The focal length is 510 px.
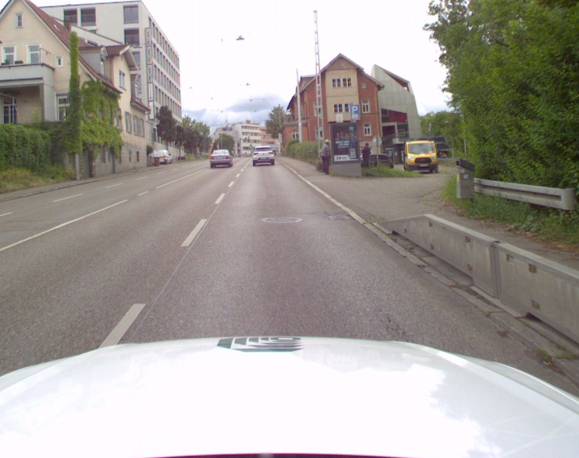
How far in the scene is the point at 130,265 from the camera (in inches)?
269

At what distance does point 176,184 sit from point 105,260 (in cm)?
1469

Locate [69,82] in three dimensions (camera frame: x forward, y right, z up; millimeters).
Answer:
(34675, -16052, 10384)

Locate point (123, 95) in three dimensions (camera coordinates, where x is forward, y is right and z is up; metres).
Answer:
(42.80, -14.83, 11.54)

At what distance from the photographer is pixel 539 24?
337 inches

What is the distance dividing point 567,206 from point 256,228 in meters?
5.06

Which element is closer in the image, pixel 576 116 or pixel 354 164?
pixel 576 116

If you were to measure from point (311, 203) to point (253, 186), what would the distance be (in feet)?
20.8

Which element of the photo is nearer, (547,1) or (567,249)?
(547,1)

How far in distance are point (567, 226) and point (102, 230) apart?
779 cm

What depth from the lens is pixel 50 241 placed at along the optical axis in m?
8.58

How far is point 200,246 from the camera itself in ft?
26.3

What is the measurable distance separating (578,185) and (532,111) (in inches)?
57.1

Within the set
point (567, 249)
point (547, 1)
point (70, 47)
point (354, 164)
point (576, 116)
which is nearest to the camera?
point (547, 1)

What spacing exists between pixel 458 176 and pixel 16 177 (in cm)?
2233

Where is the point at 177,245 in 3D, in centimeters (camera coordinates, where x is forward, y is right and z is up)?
(808, -181, -22)

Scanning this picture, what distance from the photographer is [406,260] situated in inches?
277

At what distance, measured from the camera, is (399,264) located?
699 centimetres

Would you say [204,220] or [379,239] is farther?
[204,220]

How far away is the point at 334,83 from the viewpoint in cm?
7008

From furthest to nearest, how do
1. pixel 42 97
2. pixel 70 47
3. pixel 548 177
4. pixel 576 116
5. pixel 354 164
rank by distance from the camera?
pixel 70 47 → pixel 42 97 → pixel 354 164 → pixel 548 177 → pixel 576 116

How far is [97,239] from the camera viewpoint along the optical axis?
8.67 meters

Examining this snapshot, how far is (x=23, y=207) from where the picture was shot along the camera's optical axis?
1598cm
